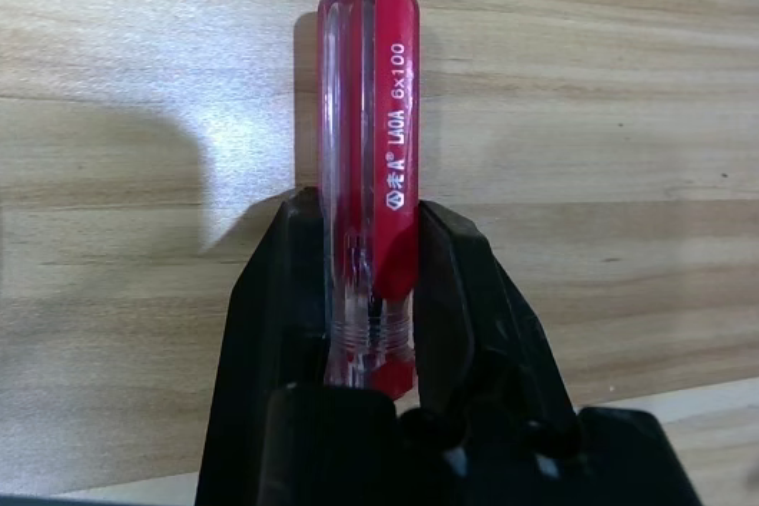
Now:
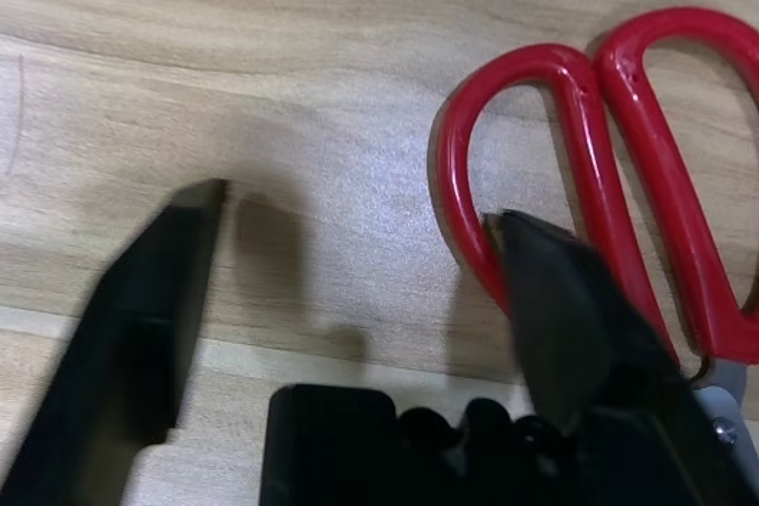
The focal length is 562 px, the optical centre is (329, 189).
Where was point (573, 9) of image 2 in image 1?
out of view
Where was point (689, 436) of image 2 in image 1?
on the gripper
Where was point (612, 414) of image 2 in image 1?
on the gripper
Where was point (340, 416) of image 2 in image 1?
on the gripper
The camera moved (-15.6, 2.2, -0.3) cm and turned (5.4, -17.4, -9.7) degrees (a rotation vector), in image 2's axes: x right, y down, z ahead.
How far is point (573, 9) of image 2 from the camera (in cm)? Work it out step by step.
Match in image 1: out of view, so can't triangulate
Estimated depth ≈ 12.5 cm
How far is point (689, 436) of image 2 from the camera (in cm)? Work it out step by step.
Match in image 1: it moves with the camera, so can't triangulate
Estimated depth ≈ 6.8 cm
